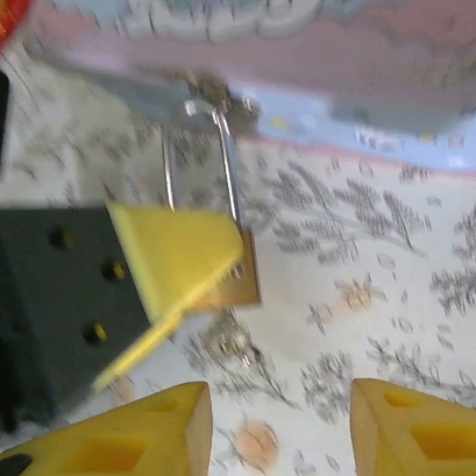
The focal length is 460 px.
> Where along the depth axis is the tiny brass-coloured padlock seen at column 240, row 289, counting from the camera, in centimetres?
roughly 14.5 cm
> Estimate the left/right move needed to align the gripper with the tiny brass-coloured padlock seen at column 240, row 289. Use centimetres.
left by 1.2 cm
